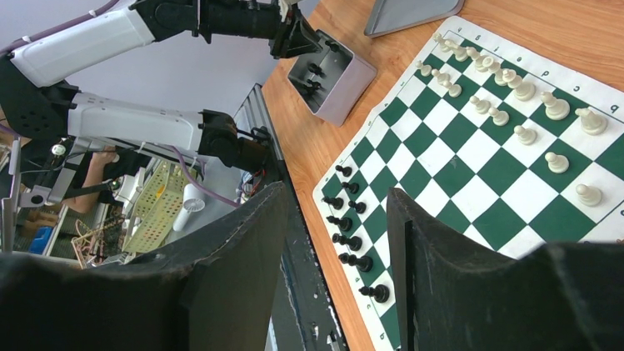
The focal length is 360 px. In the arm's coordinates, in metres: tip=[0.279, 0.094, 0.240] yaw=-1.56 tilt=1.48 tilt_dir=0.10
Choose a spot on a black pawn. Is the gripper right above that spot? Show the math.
Black pawn: at (354, 243)
Spot straight below the gripper: (540, 280)
Offset right in the image ≈ -0.206 m
Offset up in the image ≈ 0.077 m
Image right, in the arm's axes = (cos(yaw), sin(yaw)) = (cos(-1.56), sin(-1.56)) = (0.011, -1.000)
Image up, in the arm's axes = (-sin(yaw), cos(yaw)) = (1.000, 0.011)
Move = offset right × image right + offset up × image up = -0.206 × (0.011, -1.000) + 0.077 × (1.000, 0.011) = (0.075, 0.207) m
Goal = tip + move = (0.279, 0.094) + (0.075, 0.207) = (0.354, 0.301) m
Length of the move = √(0.075² + 0.207²) = 0.220 m
Lined up (within 0.02 m)? 0.220 ≥ 0.02, so no
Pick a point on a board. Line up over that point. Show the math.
Board: at (430, 148)
Spot straight below the gripper: (540, 280)
Offset right in the image ≈ -0.084 m
Offset up in the image ≈ 0.164 m
Image right, in the arm's axes = (cos(yaw), sin(yaw)) = (cos(-1.56), sin(-1.56)) = (0.011, -1.000)
Image up, in the arm's axes = (-sin(yaw), cos(yaw)) = (1.000, 0.011)
Move = offset right × image right + offset up × image up = -0.084 × (0.011, -1.000) + 0.164 × (1.000, 0.011) = (0.163, 0.086) m
Goal = tip + move = (0.279, 0.094) + (0.163, 0.086) = (0.442, 0.180) m
Length of the move = √(0.163² + 0.086²) = 0.184 m
Lined up to begin with (within 0.02 m)? 0.184 ≥ 0.02, so no
